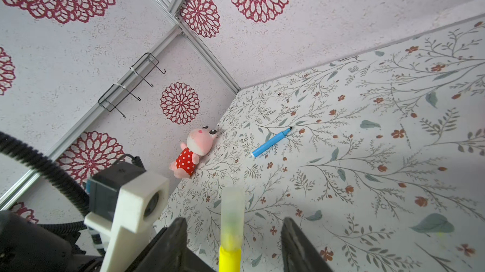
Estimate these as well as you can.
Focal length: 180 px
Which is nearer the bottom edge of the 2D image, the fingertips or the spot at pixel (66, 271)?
The spot at pixel (66, 271) is closer to the bottom edge than the fingertips.
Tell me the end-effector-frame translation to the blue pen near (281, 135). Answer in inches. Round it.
The gripper should go 5in to the right, 5in down and 13in forward.
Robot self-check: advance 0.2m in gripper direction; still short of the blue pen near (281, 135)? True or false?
True.
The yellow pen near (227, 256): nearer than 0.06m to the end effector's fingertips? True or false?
True.
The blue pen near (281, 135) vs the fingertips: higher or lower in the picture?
In the picture, the blue pen near (281, 135) appears higher than the fingertips.
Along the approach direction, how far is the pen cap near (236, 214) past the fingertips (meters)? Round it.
About 0.02m.
